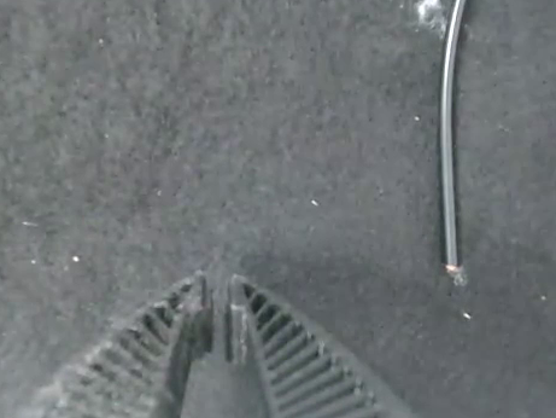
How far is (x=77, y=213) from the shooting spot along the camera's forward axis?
0.441 ft

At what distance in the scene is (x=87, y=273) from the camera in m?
0.13

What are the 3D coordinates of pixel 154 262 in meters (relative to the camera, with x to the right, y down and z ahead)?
(-0.030, 0.013, 0.134)

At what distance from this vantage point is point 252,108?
140mm

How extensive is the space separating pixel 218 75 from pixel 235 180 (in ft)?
0.09

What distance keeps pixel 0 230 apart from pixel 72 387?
0.189 ft

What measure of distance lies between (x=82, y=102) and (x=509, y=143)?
109 millimetres

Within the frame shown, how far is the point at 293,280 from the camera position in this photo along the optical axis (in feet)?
0.44

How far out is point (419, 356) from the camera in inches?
5.40

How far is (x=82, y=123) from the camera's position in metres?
0.14

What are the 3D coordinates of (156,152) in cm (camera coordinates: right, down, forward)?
(-3.1, -1.4, 13.7)

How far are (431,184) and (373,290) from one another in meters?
0.03

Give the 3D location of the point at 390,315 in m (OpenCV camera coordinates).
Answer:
(0.028, 0.027, 0.137)

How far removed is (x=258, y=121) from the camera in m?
0.14

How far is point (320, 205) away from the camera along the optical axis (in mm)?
138

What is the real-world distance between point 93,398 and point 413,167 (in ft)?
0.30

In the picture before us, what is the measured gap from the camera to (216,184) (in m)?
0.14

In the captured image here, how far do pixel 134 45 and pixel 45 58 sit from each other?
0.90 inches
